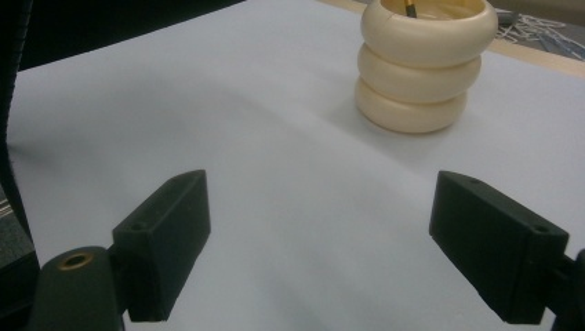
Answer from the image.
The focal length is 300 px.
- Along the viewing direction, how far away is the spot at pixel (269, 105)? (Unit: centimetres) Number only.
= 31.9
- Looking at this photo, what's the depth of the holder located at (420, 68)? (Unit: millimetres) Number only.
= 227
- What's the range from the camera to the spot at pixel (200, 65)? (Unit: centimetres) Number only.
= 38.7
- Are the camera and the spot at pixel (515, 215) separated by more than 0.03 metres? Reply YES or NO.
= YES
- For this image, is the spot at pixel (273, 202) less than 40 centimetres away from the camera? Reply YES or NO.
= YES
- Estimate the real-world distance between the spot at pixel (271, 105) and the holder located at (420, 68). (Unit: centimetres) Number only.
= 15.1
